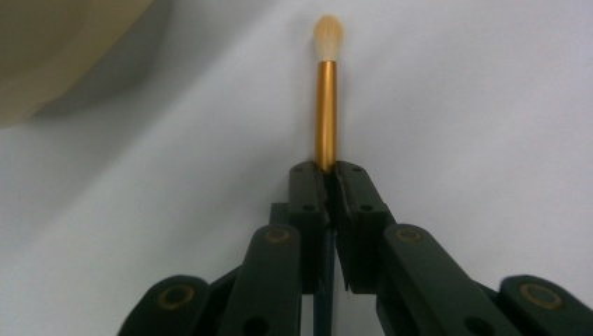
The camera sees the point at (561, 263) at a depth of 0.128 m.
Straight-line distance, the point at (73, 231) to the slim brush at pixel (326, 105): 0.095 m.
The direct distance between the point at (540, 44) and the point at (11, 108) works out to 0.171 m.
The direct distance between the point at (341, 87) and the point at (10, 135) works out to 0.108 m.
